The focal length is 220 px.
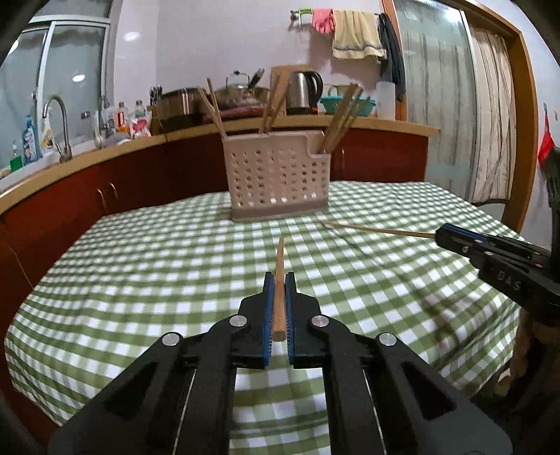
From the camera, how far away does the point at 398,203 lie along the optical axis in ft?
1.372

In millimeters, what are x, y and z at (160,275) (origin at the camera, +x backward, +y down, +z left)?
(-244, 64, 156)

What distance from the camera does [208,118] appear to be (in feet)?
2.860

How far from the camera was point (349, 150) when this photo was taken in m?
0.704

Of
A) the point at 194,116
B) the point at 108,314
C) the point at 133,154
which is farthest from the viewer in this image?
the point at 194,116

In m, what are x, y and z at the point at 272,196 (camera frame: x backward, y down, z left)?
(-0.363, -0.050, 0.014)

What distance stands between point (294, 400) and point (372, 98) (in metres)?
1.372

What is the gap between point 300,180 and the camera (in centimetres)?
36.2

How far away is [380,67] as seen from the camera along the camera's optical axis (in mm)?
908

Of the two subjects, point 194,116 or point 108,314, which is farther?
point 194,116

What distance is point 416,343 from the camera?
13.8cm

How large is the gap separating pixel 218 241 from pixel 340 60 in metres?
1.275

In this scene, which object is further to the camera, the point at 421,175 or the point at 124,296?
the point at 421,175

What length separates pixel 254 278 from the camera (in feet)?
0.785

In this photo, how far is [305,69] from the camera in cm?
101.9

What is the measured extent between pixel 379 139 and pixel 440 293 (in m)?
0.631

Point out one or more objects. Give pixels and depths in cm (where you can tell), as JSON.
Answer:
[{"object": "wooden chopstick", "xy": [280, 269]}, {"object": "curtain", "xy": [490, 122]}, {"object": "kettle", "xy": [304, 93], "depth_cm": 81.4}, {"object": "round table", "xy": [139, 280], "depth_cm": 23.2}, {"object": "beige perforated utensil holder", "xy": [278, 182], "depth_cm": 35.3}]

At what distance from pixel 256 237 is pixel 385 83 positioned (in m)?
1.014
